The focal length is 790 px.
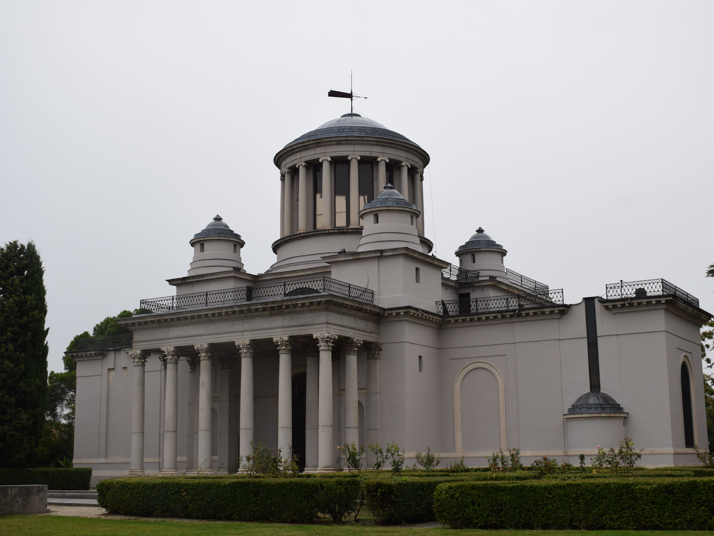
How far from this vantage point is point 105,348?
143 feet

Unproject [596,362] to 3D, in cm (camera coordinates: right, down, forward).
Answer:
(970, 381, 3172)

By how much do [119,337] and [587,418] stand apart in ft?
84.8

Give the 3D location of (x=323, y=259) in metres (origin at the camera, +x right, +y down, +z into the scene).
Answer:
(-1.52, -0.39, 35.64)

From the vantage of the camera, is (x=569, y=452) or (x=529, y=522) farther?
(x=569, y=452)

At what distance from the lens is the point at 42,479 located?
127 ft

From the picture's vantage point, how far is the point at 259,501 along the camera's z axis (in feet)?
67.8

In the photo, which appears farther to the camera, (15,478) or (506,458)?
(15,478)

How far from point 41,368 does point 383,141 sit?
20739 mm

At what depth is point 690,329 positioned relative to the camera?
33822mm

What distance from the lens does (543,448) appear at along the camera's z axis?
3206 centimetres

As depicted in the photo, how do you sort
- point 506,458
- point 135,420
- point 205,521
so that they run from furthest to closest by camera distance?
point 135,420 > point 506,458 > point 205,521

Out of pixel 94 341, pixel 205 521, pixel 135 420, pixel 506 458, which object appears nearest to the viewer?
pixel 205 521

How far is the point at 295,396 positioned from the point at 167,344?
21.0 feet

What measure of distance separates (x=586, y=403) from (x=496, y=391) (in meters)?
4.24

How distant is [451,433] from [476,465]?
1731 mm

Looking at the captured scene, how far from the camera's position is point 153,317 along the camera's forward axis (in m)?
34.6

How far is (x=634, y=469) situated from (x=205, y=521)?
42.3 feet

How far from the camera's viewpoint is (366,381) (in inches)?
1311

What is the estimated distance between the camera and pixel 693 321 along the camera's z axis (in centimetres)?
3413

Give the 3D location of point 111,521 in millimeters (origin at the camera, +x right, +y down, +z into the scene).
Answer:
(-6510, 6708, 20913)

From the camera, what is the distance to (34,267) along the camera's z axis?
40448 mm
